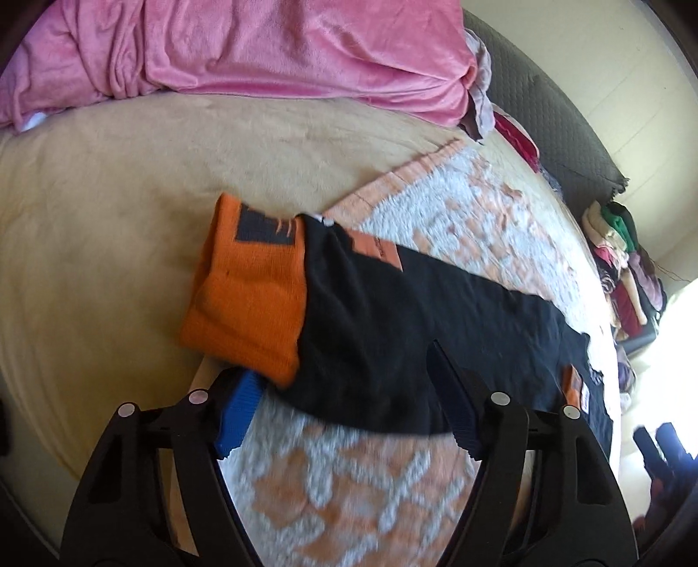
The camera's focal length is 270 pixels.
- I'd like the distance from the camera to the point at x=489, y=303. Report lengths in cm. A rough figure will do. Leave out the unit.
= 21
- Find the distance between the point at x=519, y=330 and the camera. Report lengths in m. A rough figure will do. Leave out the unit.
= 0.22
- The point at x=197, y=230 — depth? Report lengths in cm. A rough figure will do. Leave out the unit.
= 13
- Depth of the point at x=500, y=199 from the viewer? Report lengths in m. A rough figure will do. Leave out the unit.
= 0.39
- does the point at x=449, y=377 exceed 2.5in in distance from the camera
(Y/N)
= Y.
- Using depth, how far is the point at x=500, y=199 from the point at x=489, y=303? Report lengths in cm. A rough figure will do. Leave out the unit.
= 27
